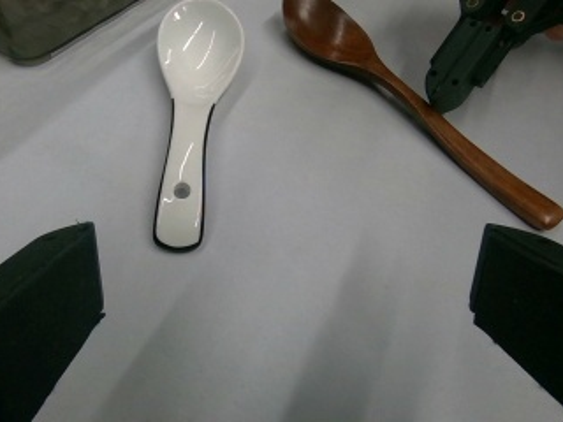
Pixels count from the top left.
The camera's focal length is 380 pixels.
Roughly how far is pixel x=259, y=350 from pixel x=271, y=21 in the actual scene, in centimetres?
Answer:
about 19.8 cm
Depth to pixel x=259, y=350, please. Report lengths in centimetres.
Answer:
about 11.9 cm
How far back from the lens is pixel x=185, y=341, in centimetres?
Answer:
about 11.6 cm
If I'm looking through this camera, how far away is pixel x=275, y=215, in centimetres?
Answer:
about 15.0 cm
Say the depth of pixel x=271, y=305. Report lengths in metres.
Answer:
about 0.129 m
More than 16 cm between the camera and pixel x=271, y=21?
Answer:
yes
